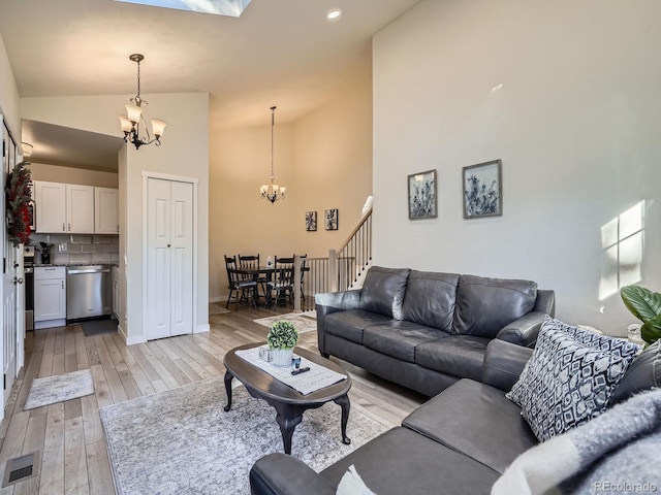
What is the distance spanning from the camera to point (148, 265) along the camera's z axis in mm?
4461

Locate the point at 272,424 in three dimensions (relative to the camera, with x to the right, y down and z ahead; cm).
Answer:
(-42, 127, 241)

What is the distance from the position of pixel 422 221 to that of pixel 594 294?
1.87 m

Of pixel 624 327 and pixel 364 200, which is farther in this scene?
pixel 364 200

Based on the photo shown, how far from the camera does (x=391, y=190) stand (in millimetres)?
4566

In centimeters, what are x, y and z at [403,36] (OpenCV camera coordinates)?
(94, -274, 435)

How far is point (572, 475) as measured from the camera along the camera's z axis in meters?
0.52

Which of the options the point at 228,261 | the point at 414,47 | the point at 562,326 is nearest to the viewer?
the point at 562,326

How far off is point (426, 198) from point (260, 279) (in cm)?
408

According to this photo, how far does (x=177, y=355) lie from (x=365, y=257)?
3.32 metres

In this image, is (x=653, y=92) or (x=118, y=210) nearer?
(x=653, y=92)

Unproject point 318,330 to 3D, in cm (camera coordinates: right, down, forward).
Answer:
(-13, 92, 370)

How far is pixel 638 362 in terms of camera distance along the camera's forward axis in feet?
3.53

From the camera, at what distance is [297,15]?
12.0ft

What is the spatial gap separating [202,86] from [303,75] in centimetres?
165

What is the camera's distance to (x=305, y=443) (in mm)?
2160

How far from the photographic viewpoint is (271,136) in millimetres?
8336

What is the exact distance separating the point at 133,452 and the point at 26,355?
287 centimetres

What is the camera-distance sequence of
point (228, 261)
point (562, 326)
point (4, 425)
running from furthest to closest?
point (228, 261)
point (4, 425)
point (562, 326)

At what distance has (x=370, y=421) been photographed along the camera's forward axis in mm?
2451

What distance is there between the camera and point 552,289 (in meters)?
3.02

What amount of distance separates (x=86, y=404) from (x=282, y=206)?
21.0 ft

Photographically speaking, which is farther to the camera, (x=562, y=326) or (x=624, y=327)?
(x=624, y=327)
